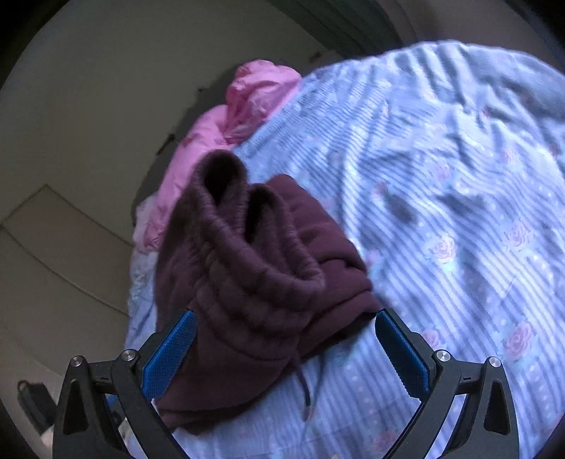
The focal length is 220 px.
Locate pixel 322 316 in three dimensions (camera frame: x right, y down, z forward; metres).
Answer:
(0.024, 0.048, 0.135)

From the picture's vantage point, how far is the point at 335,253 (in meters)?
0.153

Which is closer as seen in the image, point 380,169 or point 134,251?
point 380,169

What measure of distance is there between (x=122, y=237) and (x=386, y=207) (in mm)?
2702

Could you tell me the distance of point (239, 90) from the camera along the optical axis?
0.507 m

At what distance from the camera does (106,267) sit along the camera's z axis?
1615 millimetres

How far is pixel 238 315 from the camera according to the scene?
0.118 m

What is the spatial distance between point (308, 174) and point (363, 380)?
9.60 inches

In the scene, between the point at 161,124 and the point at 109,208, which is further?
the point at 109,208

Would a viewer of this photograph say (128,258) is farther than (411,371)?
Yes

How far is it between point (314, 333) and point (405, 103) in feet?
0.900

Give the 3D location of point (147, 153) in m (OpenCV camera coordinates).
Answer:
(-1.316, -0.843, 1.627)

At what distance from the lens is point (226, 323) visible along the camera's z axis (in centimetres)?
11.9

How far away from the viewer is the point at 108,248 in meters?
1.776

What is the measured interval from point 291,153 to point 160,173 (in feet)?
5.659

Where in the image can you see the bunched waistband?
(247, 254)

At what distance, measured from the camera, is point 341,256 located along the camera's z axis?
0.501ft

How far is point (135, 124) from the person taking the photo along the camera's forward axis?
1441 millimetres
